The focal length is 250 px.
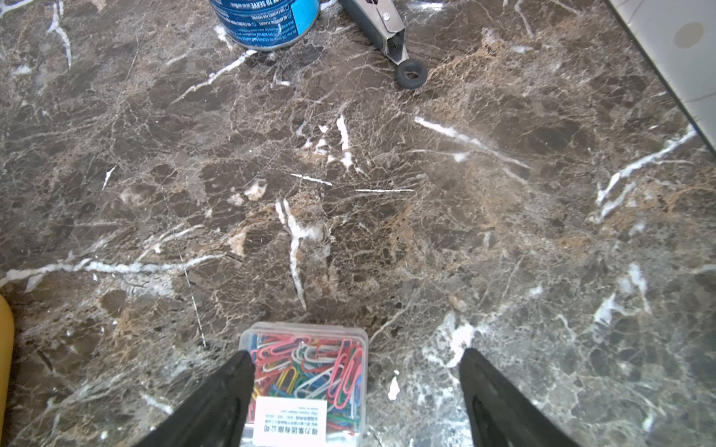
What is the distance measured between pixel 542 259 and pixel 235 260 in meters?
0.198

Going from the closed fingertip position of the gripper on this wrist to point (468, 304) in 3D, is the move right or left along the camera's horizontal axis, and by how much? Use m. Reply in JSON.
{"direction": "right", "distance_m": 0.069}

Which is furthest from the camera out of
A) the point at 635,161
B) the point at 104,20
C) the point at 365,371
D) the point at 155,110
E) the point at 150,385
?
the point at 104,20

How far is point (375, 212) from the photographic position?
6.67 inches

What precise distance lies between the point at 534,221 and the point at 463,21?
0.518 ft

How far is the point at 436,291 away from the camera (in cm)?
15.7

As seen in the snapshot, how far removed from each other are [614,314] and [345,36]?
25.8 centimetres

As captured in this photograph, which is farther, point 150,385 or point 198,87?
point 198,87

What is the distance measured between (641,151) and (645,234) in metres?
0.056

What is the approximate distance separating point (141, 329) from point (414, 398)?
0.565ft

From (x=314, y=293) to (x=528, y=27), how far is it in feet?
0.820

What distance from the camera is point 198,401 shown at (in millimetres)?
70

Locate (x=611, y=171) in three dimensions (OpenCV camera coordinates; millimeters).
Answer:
(174, -32, 170)

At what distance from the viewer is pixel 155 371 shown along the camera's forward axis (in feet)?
0.500

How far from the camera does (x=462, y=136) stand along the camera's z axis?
0.179 m

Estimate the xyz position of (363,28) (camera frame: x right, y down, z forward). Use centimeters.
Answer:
(0.5, -14.2, 19.6)

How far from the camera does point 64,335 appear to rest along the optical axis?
159 millimetres

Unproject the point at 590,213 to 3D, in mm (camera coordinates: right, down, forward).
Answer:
(154, -5, 165)

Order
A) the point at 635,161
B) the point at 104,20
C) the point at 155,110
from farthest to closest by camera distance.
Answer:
the point at 104,20 > the point at 155,110 > the point at 635,161

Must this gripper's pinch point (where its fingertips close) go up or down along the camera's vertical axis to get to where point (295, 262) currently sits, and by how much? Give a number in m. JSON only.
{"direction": "up", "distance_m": 0.026}

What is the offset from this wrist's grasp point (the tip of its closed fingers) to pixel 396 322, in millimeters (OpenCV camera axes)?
(24, 7, 59)

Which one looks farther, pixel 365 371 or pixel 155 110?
pixel 155 110

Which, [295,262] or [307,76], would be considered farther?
[307,76]

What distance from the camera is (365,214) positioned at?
0.555 ft

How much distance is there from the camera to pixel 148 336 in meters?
0.157

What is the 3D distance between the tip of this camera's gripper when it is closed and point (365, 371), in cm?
3.9

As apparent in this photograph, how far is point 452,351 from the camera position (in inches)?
5.90
